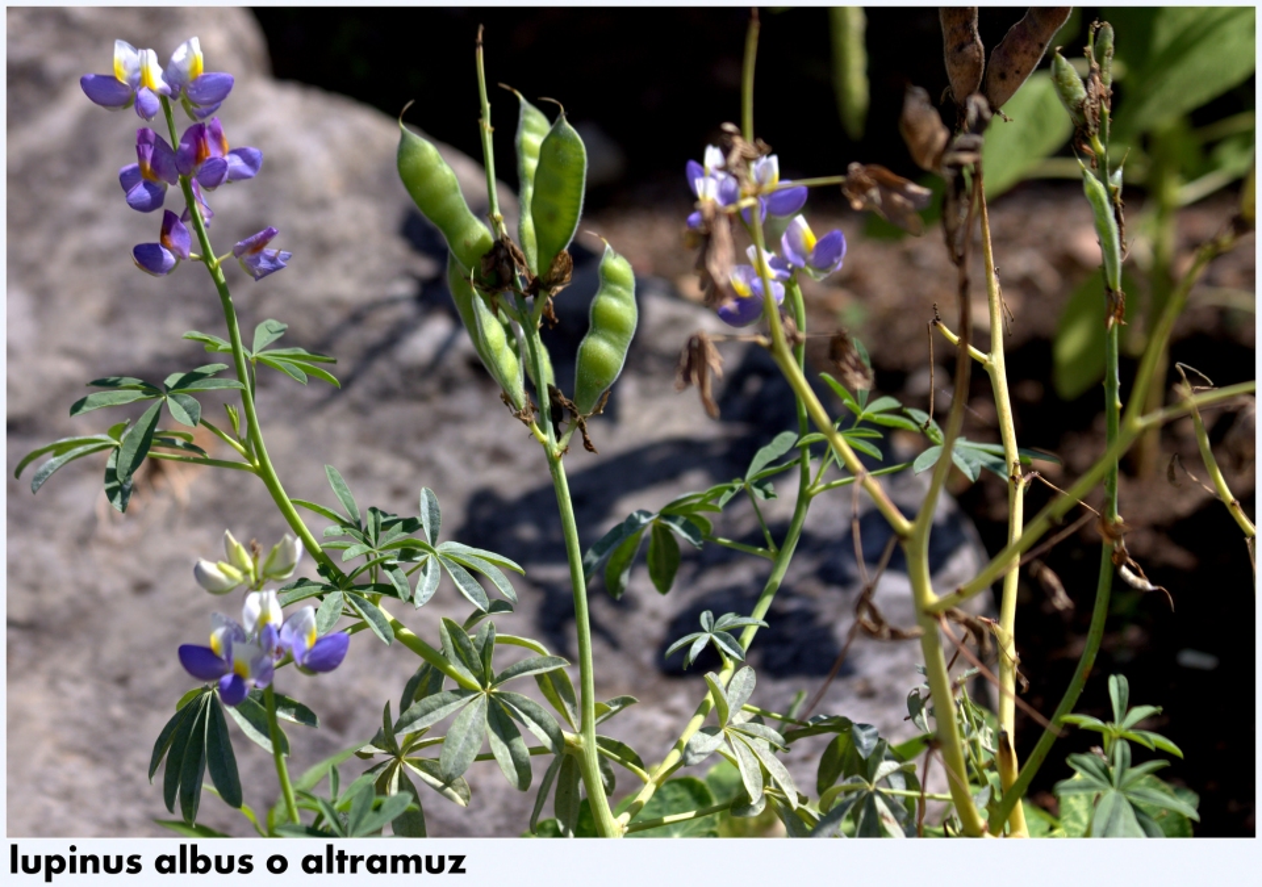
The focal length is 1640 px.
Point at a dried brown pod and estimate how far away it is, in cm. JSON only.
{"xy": [1022, 51], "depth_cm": 75.7}
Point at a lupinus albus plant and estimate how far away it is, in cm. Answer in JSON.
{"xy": [551, 414], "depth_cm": 77.9}
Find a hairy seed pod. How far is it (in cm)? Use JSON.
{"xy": [526, 174], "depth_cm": 83.1}
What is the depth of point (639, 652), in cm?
123.8
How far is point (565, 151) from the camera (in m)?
0.779
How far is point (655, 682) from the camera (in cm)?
121.0
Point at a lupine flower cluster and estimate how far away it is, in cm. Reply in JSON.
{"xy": [182, 160], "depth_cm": 74.0}
